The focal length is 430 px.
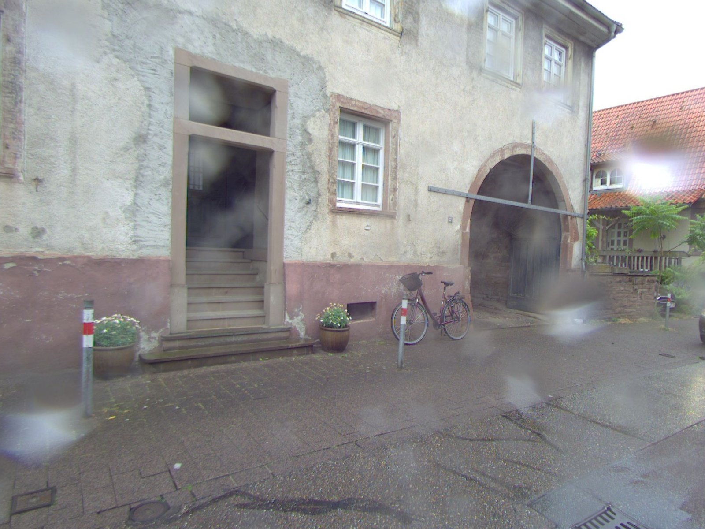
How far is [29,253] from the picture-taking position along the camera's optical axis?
4.69 m

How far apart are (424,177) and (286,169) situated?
8.82 feet

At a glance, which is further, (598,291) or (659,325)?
(598,291)

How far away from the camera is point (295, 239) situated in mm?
6396

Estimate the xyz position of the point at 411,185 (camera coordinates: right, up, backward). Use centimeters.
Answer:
(105, 134, -760)

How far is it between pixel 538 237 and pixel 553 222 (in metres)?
0.53

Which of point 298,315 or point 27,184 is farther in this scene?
point 298,315

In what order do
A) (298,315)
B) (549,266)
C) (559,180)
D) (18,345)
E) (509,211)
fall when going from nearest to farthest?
(18,345) < (298,315) < (559,180) < (549,266) < (509,211)

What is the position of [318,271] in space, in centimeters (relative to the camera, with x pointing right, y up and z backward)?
(-50, -10, -656)

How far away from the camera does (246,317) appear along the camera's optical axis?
625 cm

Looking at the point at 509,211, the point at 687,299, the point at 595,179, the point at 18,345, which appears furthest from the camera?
the point at 595,179

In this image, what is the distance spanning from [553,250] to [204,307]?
8592 mm

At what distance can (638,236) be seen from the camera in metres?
18.4

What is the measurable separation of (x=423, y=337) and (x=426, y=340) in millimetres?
88

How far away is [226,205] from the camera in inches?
302

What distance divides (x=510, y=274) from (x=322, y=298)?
23.2 feet

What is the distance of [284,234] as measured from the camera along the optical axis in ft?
20.6

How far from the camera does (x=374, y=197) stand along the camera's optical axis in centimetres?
747

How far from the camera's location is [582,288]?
35.7ft

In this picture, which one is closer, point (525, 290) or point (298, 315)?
point (298, 315)

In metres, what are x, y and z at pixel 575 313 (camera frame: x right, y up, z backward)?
(5.73, -1.22, -10.79)

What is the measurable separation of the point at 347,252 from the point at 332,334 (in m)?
1.33

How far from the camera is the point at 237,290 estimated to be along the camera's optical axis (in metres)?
6.72
